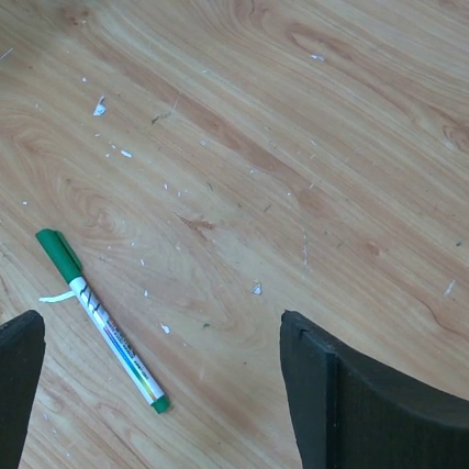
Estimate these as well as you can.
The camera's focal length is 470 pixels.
[request] How far forward until the jaws are level with the green-capped white marker at x=97, y=319?
[reply] The remaining forward travel before the fingers are even with the green-capped white marker at x=97, y=319 is 3.3 inches.
[request] The green-capped white marker at x=97, y=319, left of the hand or right of it?
[reply] From the hand's current position, the green-capped white marker at x=97, y=319 is to the left.
